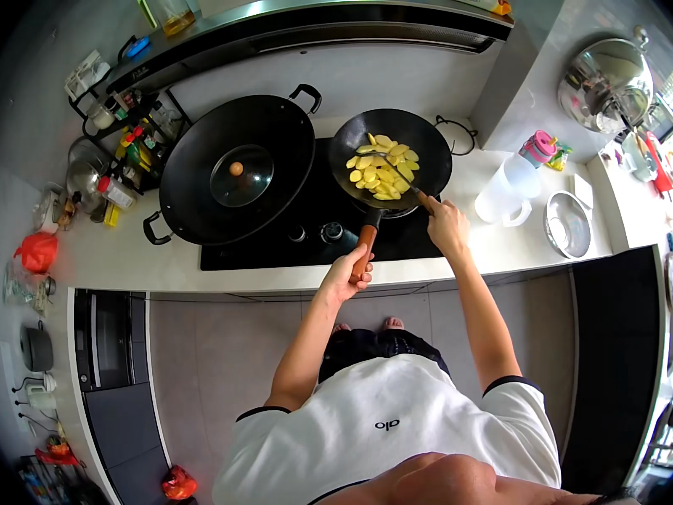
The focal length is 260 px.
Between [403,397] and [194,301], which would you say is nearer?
[403,397]

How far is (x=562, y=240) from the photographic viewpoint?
2.090 ft

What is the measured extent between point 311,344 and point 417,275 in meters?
0.371

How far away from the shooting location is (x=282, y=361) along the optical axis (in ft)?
1.405

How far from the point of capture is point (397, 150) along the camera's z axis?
0.687 metres

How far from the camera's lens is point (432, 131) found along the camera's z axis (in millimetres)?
606

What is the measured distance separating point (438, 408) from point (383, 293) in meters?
1.170

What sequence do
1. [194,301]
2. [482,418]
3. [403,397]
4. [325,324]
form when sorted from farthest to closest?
[194,301], [325,324], [403,397], [482,418]

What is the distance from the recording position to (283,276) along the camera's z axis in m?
0.735

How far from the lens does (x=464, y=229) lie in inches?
17.03

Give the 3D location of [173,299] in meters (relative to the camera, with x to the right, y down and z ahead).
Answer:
(-1.060, 0.302, 1.424)

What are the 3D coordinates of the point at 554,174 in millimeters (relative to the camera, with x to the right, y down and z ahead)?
(870, -313, 723)

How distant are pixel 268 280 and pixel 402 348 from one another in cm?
42.1

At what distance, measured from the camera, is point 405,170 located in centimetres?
67.9

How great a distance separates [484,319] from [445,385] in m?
0.134

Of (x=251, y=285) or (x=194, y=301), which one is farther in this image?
(x=194, y=301)

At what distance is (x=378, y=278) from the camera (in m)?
0.685

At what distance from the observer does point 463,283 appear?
404 mm

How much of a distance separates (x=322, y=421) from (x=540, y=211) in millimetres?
938

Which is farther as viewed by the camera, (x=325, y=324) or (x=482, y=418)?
(x=325, y=324)

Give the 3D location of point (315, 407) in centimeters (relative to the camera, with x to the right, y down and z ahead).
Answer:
(-2.6, 18.3, 26.5)

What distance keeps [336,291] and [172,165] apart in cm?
60.8

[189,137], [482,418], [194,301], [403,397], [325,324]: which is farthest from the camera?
[194,301]
